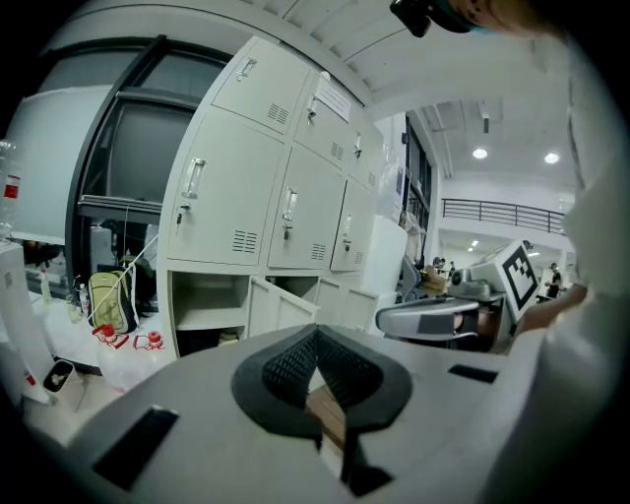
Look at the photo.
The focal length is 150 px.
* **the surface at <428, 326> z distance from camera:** 0.4 feet
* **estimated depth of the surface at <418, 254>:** 7.6 feet
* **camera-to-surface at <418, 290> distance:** 11.7 feet
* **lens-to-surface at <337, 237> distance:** 2.1 feet
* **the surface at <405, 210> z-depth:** 9.7 feet
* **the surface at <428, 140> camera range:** 11.6 feet
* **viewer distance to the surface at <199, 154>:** 1.0 feet
